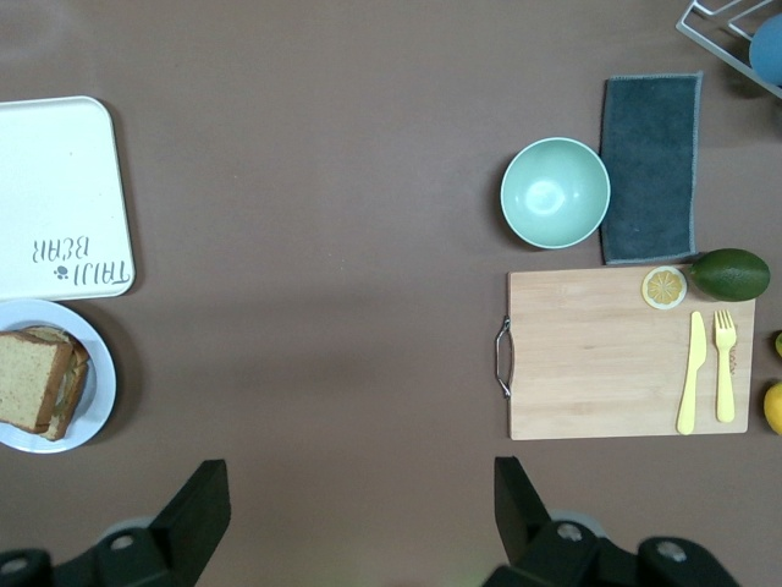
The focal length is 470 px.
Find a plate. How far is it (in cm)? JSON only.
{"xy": [20, 314], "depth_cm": 64.0}
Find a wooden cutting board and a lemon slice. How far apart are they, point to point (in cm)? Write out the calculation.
Wooden cutting board: pixel (599, 367), depth ≈ 64.4 cm
Lemon slice: pixel (664, 287), depth ≈ 62.4 cm
Offset across the image ≈ 13.3 cm
Depth offset = 64.4 - 62.4 = 2.0 cm
Total distance = √(offset across the image² + depth offset²) = √(13.3² + 2.0²) = 13.4 cm
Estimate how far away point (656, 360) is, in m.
0.64
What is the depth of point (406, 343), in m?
0.66
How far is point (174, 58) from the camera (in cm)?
61.3
